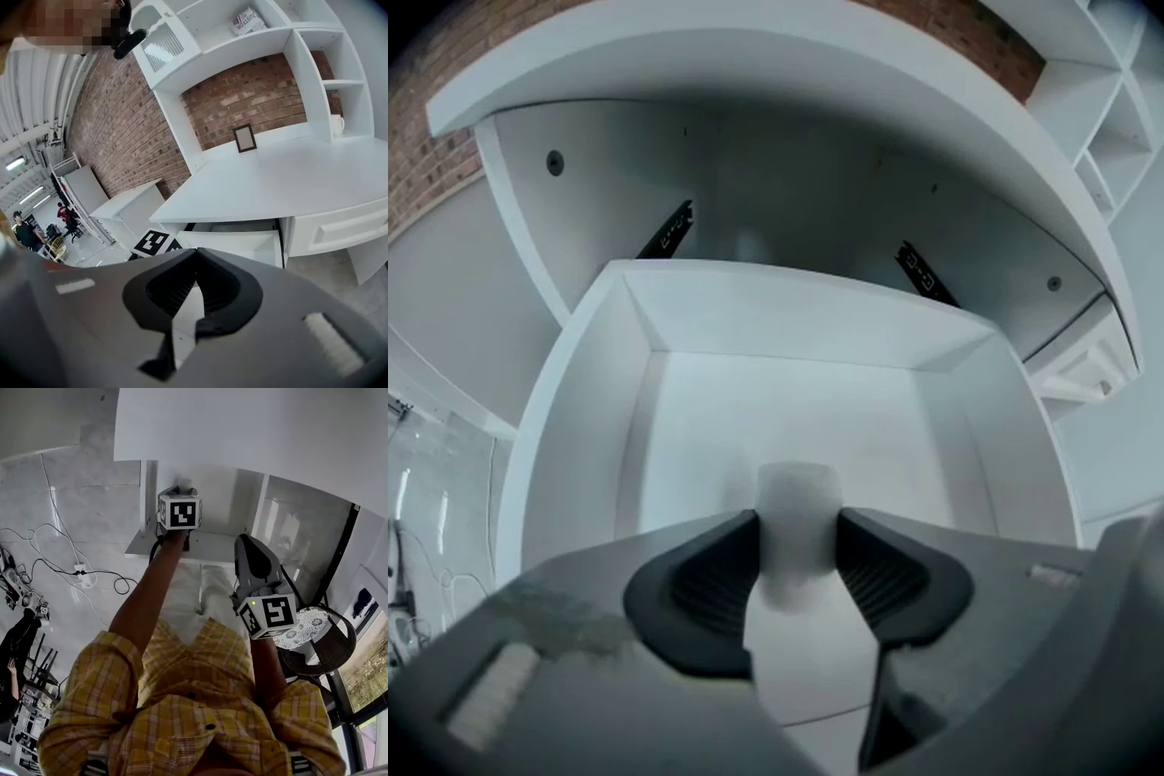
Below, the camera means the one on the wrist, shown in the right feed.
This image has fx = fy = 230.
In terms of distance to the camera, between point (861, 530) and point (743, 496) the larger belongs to point (743, 496).
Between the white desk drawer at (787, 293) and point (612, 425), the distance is 0.139 metres.
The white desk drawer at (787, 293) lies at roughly 0.138 metres from the camera.
